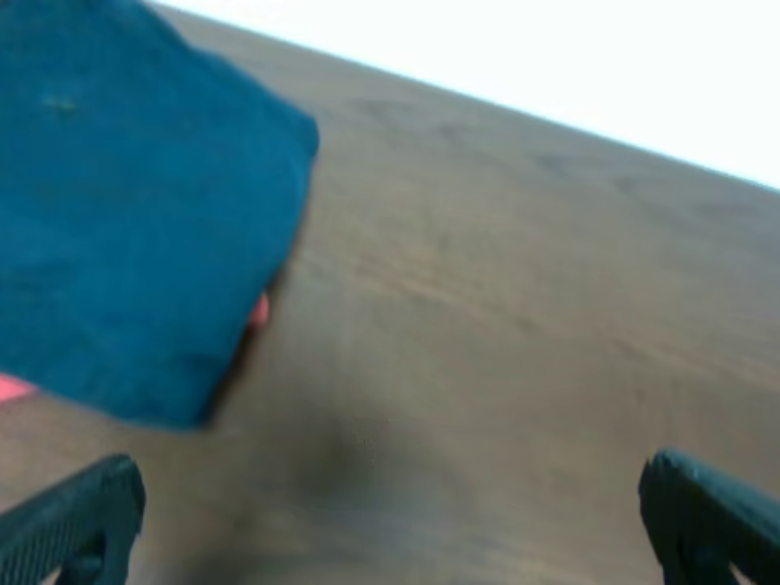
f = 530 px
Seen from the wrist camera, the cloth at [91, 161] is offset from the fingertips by 6.5 in to the left.
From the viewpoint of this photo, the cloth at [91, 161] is 11.3 in away.
